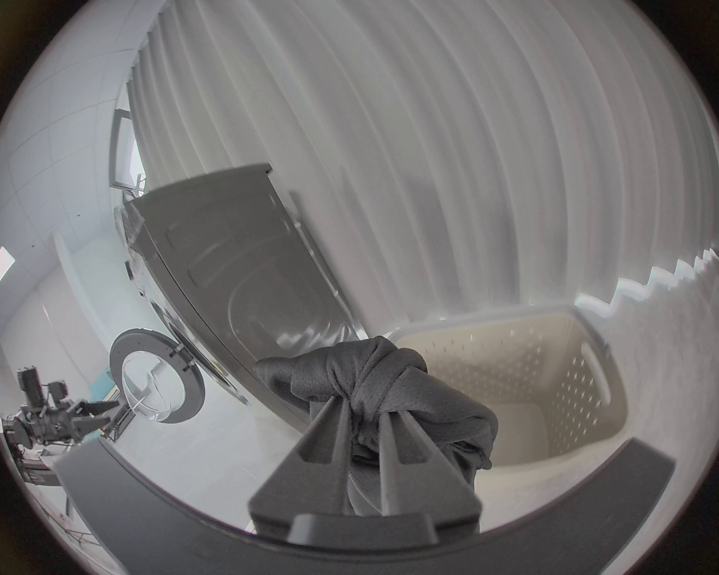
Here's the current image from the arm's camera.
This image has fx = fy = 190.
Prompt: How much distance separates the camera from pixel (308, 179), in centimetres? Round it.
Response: 63

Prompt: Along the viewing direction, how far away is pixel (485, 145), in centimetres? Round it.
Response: 38

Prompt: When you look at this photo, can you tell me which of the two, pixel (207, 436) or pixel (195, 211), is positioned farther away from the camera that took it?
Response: pixel (207, 436)

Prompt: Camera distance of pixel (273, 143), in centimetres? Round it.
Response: 55

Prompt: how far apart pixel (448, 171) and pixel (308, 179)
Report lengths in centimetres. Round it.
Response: 46

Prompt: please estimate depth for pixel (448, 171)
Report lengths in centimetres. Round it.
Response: 46

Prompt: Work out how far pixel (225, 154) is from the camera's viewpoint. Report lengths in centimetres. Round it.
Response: 65

